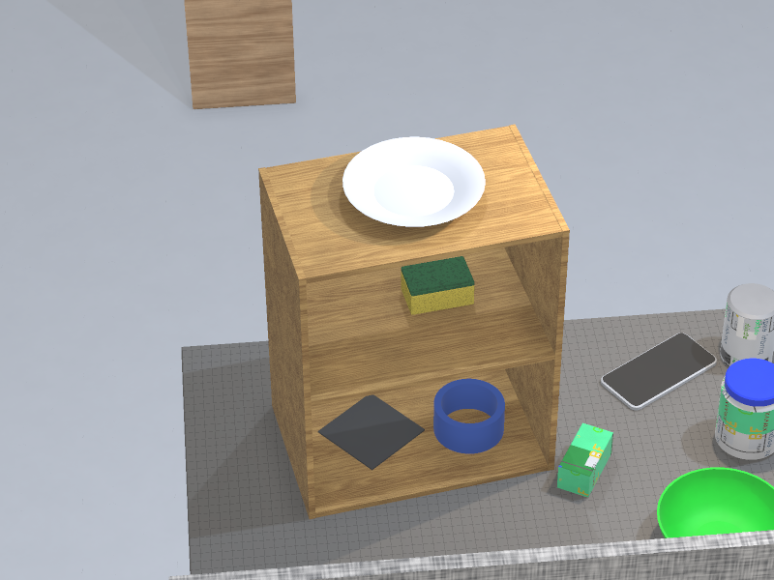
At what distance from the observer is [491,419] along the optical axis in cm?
293.6

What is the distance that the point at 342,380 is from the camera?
9.078 ft

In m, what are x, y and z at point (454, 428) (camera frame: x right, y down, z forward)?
(0.089, 0.185, 2.930)

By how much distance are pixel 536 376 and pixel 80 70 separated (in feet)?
8.145

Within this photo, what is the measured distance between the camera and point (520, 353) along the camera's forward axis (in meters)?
2.802

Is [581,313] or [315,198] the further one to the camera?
[581,313]

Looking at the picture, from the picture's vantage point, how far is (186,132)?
16.254ft

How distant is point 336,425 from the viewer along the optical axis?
2992mm

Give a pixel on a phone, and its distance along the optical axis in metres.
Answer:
(658,371), 3.071 metres

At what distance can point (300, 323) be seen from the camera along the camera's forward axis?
264.9 centimetres

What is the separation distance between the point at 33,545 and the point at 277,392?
1.233 meters

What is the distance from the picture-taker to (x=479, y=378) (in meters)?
3.063

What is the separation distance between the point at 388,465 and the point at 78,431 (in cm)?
144.6

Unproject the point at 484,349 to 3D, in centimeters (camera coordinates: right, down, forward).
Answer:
(12.4, 7.6, 280.7)

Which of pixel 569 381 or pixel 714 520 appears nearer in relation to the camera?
pixel 714 520

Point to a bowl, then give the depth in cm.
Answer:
(715, 504), 288.0 cm

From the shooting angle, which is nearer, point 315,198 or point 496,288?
point 315,198

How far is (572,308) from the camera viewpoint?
451.0cm

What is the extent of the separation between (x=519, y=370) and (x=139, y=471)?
1.366 meters
